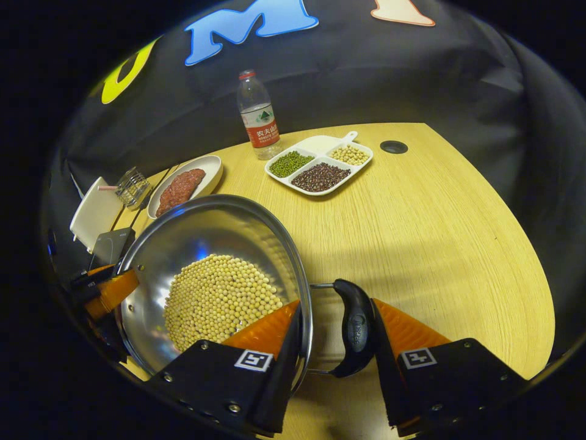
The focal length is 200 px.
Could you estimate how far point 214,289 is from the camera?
0.207 metres

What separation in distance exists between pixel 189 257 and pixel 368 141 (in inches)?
15.86

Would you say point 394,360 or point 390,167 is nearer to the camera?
point 394,360

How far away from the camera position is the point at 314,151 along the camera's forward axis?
0.347 metres

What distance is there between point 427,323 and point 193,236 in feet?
0.944

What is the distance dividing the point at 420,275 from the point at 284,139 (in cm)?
45.3

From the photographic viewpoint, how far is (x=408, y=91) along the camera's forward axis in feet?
1.049

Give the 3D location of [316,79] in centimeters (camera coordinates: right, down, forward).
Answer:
(3.2, -37.7, 34.9)

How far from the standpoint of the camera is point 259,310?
0.177m

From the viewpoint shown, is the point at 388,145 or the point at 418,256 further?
the point at 388,145

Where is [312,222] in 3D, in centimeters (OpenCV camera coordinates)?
(2.5, 0.3, 25.0)

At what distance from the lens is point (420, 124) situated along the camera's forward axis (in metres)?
0.380

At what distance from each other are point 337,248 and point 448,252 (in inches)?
5.04

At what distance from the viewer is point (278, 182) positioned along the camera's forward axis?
33.4 centimetres

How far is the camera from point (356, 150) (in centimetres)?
31.8

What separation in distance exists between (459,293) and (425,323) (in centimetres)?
5.1

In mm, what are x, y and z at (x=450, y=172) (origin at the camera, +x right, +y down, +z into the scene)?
(257, -95, 239)

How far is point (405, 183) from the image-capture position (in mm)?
249

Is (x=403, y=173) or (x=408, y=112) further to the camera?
(x=408, y=112)

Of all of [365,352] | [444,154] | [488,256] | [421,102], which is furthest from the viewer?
[421,102]

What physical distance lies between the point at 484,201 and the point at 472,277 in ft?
0.486

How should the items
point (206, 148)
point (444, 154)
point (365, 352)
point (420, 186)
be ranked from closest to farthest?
point (365, 352), point (420, 186), point (444, 154), point (206, 148)

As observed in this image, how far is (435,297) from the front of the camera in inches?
5.35
